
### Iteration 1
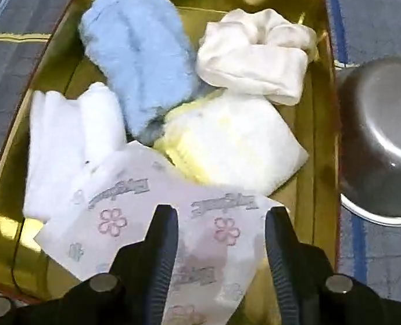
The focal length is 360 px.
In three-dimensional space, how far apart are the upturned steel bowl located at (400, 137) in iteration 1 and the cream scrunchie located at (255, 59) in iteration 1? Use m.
~0.100 metres
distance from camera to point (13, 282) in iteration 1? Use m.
~0.172 metres

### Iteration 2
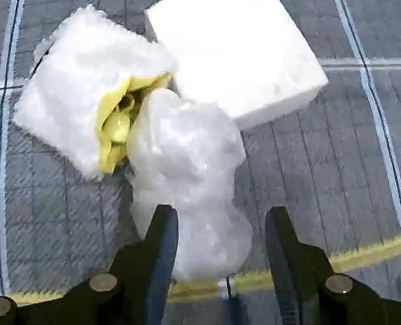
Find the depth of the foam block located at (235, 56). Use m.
~0.155 metres
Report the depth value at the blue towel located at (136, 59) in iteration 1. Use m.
~0.218 metres
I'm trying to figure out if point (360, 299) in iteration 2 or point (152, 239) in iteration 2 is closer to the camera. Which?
point (360, 299) in iteration 2

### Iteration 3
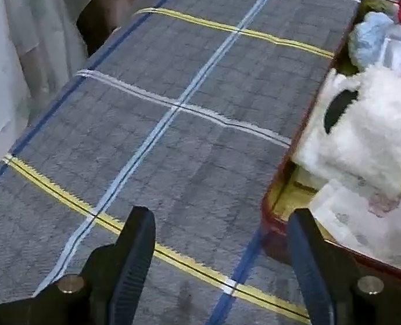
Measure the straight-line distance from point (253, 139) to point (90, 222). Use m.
~0.129 metres
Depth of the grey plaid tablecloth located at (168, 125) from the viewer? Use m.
~0.274 metres
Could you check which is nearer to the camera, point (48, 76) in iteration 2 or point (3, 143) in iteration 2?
point (48, 76) in iteration 2
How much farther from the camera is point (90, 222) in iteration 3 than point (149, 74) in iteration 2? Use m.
0.106 metres
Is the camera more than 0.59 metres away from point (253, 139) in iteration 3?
no
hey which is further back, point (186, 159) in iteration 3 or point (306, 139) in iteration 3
point (186, 159) in iteration 3
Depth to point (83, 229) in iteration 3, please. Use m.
~0.232 metres
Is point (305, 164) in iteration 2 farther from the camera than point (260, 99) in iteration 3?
no
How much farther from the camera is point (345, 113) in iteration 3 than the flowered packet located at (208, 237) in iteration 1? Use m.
0.025 metres
